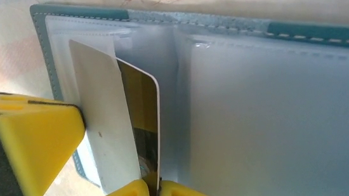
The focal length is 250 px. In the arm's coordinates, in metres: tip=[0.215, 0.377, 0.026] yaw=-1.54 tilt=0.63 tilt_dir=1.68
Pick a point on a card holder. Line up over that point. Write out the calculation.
Card holder: pixel (255, 125)
Going straight down, the gripper lands at: (174, 172)
Gap right in the picture ≈ 0.026 m
Gap up in the picture ≈ 0.034 m
Picture right, in the arm's axes = (cos(yaw), sin(yaw)) = (cos(-1.54), sin(-1.54)) = (0.031, -1.000)
Picture up, in the arm's axes = (-sin(yaw), cos(yaw)) = (1.000, 0.031)
Move = gap right * picture right + gap up * picture up = 0.026 * (0.031, -1.000) + 0.034 * (1.000, 0.031) = (0.035, -0.025) m
Goal = tip + move = (0.215, 0.377) + (0.035, -0.025) = (0.250, 0.352) m
Distance to move = sqrt(0.035^2 + (-0.025)^2) = 0.043 m
Already lined up (within 0.02 m)? 0.043 >= 0.02, so no
